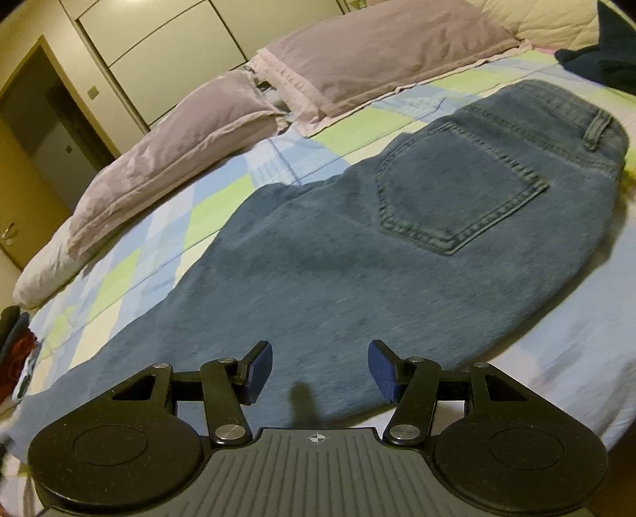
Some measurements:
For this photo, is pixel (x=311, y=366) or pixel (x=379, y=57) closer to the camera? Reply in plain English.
Between pixel (x=311, y=366) and pixel (x=379, y=57), the one more in the foreground is pixel (x=311, y=366).

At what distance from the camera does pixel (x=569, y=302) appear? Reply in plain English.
Measured from the camera, pixel (x=569, y=302) is 5.1 in away.

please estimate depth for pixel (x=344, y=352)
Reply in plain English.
Looking through the camera, pixel (x=344, y=352) is about 7.1 in away.

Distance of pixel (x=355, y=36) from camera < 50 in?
Yep.

